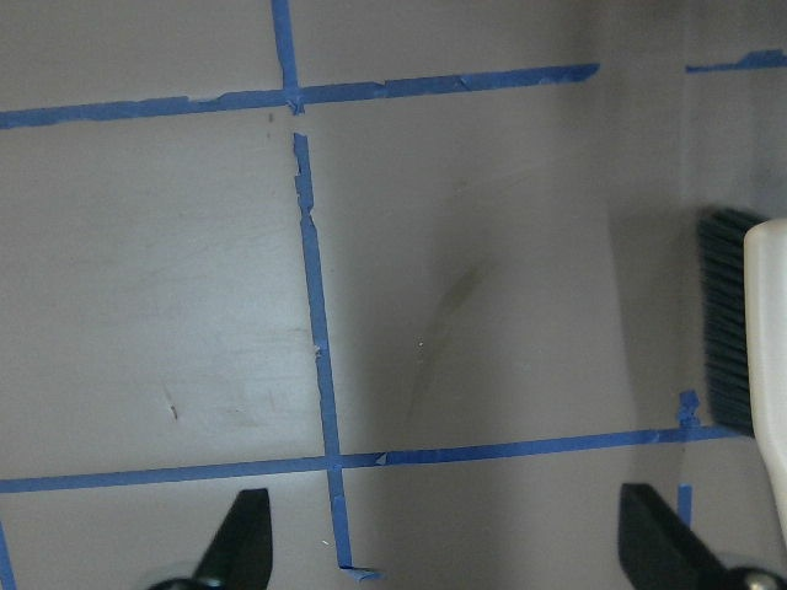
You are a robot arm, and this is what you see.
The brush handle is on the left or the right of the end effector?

right

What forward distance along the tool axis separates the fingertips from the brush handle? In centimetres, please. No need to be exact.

16

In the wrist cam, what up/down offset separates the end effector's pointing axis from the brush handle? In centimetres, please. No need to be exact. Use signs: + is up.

7

